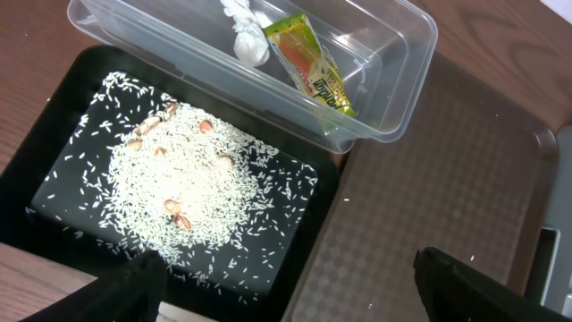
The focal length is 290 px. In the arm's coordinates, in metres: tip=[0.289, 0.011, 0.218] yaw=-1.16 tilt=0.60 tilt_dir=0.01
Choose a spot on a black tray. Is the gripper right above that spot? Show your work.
Black tray: pixel (54, 170)
Spot straight below the gripper: (232, 211)
Error right in the picture ≈ -0.168 m
Error up in the picture ≈ 0.039 m
Picture right, in the arm's axes = (cos(yaw), sin(yaw)) = (cos(-1.16), sin(-1.16)) = (0.399, -0.917)
Picture up, in the arm's axes = (-sin(yaw), cos(yaw)) = (0.917, 0.399)
Move = error right × picture right + error up × picture up = -0.168 × (0.399, -0.917) + 0.039 × (0.917, 0.399) = (-0.031, 0.170) m
Target = tip + move = (0.289, 0.011) + (-0.031, 0.170) = (0.258, 0.181) m
Distance to move = √((-0.031)² + 0.170²) = 0.173 m
Lined up (within 0.02 m)? 0.173 ≥ 0.02, so no
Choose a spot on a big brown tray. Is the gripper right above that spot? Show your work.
Big brown tray: pixel (429, 180)
Spot straight below the gripper: (232, 211)
Error right in the picture ≈ 0.249 m
Error up in the picture ≈ 0.039 m
Picture right, in the arm's axes = (cos(yaw), sin(yaw)) = (cos(-1.16), sin(-1.16)) = (0.399, -0.917)
Picture up, in the arm's axes = (-sin(yaw), cos(yaw)) = (0.917, 0.399)
Move = error right × picture right + error up × picture up = 0.249 × (0.399, -0.917) + 0.039 × (0.917, 0.399) = (0.135, -0.213) m
Target = tip + move = (0.289, 0.011) + (0.135, -0.213) = (0.424, -0.202) m
Distance to move = √(0.135² + (-0.213)²) = 0.252 m
Lined up (within 0.02 m)? 0.252 ≥ 0.02, so no
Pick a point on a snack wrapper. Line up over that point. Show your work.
Snack wrapper: pixel (313, 66)
Spot straight below the gripper: (232, 211)
Error right in the picture ≈ 0.083 m
Error up in the picture ≈ 0.162 m
Picture right, in the arm's axes = (cos(yaw), sin(yaw)) = (cos(-1.16), sin(-1.16)) = (0.399, -0.917)
Picture up, in the arm's axes = (-sin(yaw), cos(yaw)) = (0.917, 0.399)
Move = error right × picture right + error up × picture up = 0.083 × (0.399, -0.917) + 0.162 × (0.917, 0.399) = (0.182, -0.011) m
Target = tip + move = (0.289, 0.011) + (0.182, -0.011) = (0.471, 0.000) m
Distance to move = √(0.182² + (-0.011)²) = 0.182 m
Lined up before moving (within 0.02 m)? 0.182 ≥ 0.02, so no
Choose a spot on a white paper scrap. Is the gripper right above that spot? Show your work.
White paper scrap: pixel (246, 37)
Spot straight below the gripper: (232, 211)
Error right in the picture ≈ 0.005 m
Error up in the picture ≈ 0.180 m
Picture right, in the arm's axes = (cos(yaw), sin(yaw)) = (cos(-1.16), sin(-1.16)) = (0.399, -0.917)
Picture up, in the arm's axes = (-sin(yaw), cos(yaw)) = (0.917, 0.399)
Move = error right × picture right + error up × picture up = 0.005 × (0.399, -0.917) + 0.180 × (0.917, 0.399) = (0.167, 0.067) m
Target = tip + move = (0.289, 0.011) + (0.167, 0.067) = (0.456, 0.078) m
Distance to move = √(0.167² + 0.067²) = 0.180 m
Lined up (within 0.02 m)? 0.180 ≥ 0.02, so no
